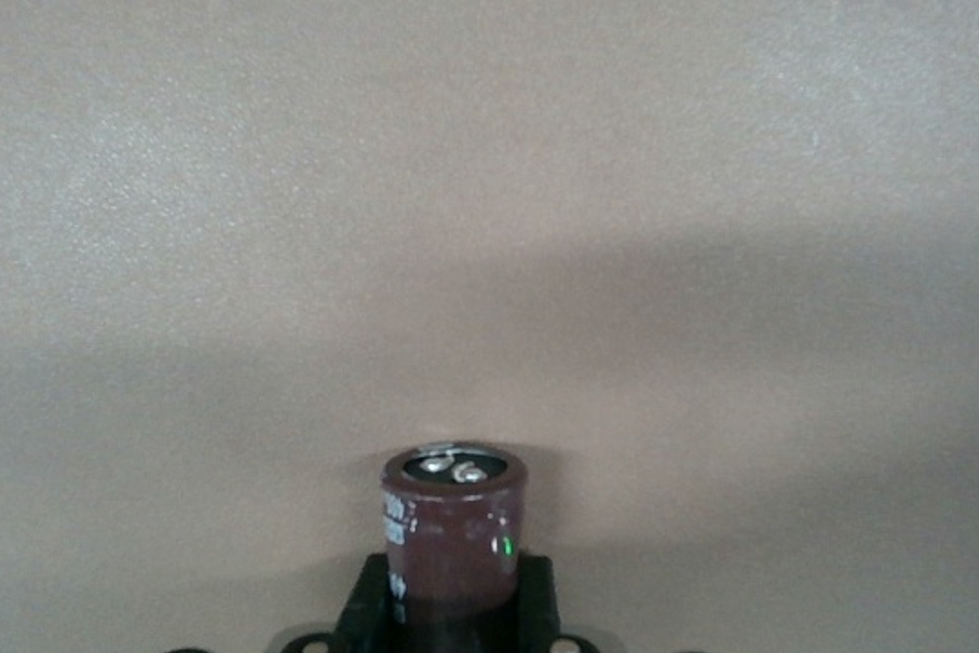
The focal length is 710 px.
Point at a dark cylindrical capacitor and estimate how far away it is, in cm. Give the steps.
Pixel: (452, 494)
Edges: (394, 607), (513, 607)
Size in the image = 513 - 394 = 119 px
Actual size: about 2.4 cm
Depth = focal length * actual size / size in the image = 710 * 2.4 / 119 = 14.3 cm
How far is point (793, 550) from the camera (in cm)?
16.4
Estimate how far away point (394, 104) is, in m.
0.147
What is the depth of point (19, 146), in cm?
15.0
